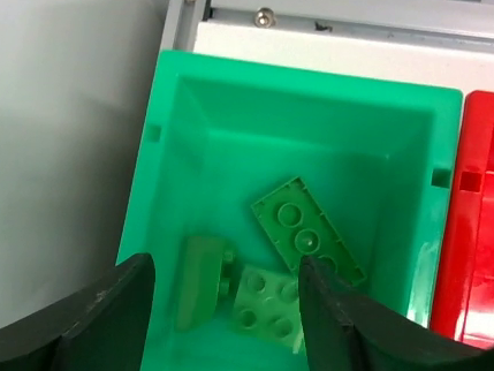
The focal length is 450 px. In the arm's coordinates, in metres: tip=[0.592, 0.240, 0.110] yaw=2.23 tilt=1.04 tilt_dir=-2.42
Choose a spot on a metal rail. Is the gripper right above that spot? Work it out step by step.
Metal rail: pixel (389, 1)
Going straight down, the gripper lands at: (248, 270)
Error right in the image ≈ 0.085 m
Error up in the image ≈ 0.162 m
Image right, in the arm's axes = (cos(yaw), sin(yaw)) = (cos(2.23), sin(2.23)) = (-0.612, 0.790)
Image up, in the arm's axes = (-sin(yaw), cos(yaw)) = (-0.790, -0.612)
Move = error right × image right + error up × image up = 0.085 × (-0.612, 0.790) + 0.162 × (-0.790, -0.612) = (-0.180, -0.032) m
Target = tip + move = (0.592, 0.240) + (-0.180, -0.032) = (0.412, 0.208) m
Distance to move = √((-0.180)² + (-0.032)²) = 0.183 m
Lined up (within 0.02 m)? 0.183 ≥ 0.02, so no
